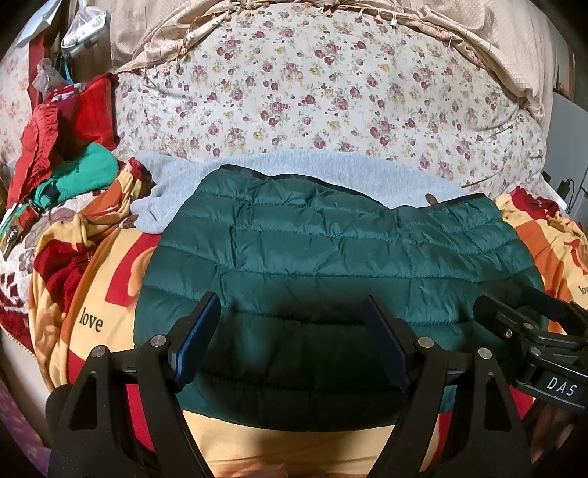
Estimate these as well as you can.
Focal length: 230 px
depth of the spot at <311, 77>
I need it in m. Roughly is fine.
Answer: 0.44m
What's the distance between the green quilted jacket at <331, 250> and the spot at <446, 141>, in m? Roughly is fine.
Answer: 0.54m
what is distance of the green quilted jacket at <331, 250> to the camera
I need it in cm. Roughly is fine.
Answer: 18cm
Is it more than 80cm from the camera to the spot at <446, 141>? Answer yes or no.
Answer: No
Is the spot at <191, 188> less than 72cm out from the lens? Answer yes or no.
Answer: Yes
